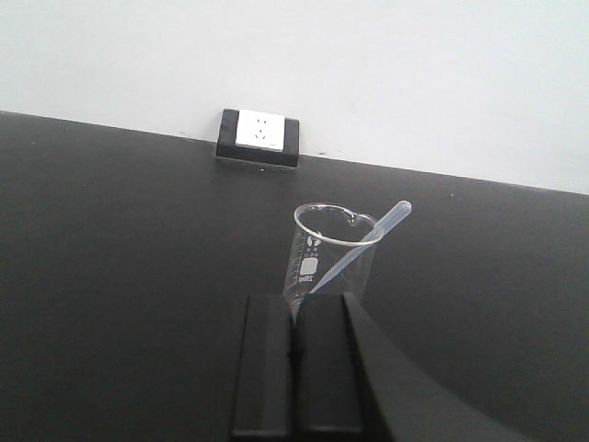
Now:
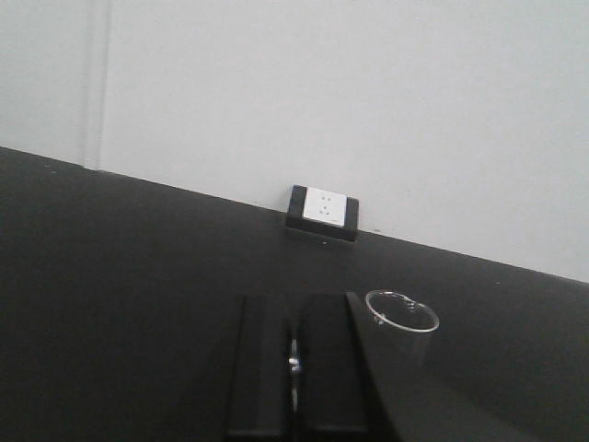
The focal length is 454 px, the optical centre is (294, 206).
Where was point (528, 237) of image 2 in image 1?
[482, 146]
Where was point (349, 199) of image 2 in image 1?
[287, 120]
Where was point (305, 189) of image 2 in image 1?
[237, 112]
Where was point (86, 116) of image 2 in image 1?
out of view
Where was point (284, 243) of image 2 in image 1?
[214, 173]
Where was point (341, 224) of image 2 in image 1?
[280, 148]
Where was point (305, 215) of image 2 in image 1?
[238, 142]
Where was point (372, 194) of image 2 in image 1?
[312, 113]
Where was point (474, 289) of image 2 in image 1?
[428, 204]
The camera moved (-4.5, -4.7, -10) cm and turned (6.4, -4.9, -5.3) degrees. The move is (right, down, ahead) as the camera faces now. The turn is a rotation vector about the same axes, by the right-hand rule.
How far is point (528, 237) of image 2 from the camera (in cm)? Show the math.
Same point in image 1: (482, 146)
Lens distortion: small
Corrected for the turn = (482, 146) rotated by (-6.4, 4.9, 5.3) degrees = (530, 216)
Disparity in y = 216 - 237 = -21 px
Pixels from centre = 216 - 206 = 10 px
Depth = (focal length × move down - pixels from centre × move ahead) / disparity = (454 × (-4.7) - 10 × (-10)) / (-21) = (-2133.8 - (-100)) / (-21) = -2033.8 / (-21) = 96.8 cm
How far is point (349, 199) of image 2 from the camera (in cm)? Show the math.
Same point in image 1: (287, 120)
Lens distortion: small
Corrected for the turn = (287, 120) rotated by (-6.4, 4.9, 5.3) degrees = (331, 173)
Disparity in y = 173 - 199 = -26 px
Pixels from centre = 173 - 206 = -33 px
Depth = (focal length × move down - pixels from centre × move ahead) / disparity = (454 × (-4.7) - (-33) × (-10)) / (-26) = (-2133.8 - 330) / (-26) = -2463.8 / (-26) = 94.8 cm
